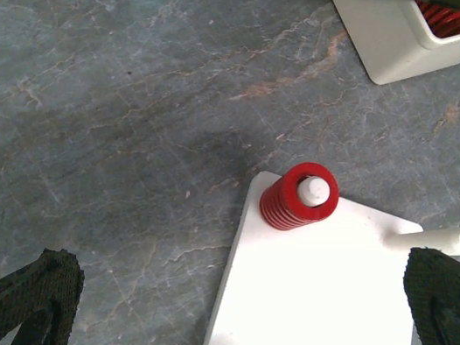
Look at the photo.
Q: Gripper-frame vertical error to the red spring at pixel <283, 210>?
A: 2.6 centimetres down.
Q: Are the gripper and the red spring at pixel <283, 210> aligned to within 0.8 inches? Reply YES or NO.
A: NO.
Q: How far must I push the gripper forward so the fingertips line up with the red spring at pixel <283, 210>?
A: Approx. 7.8 centimetres.
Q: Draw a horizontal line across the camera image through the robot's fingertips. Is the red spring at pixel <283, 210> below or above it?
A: Above.
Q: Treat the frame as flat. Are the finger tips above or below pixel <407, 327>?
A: Above.
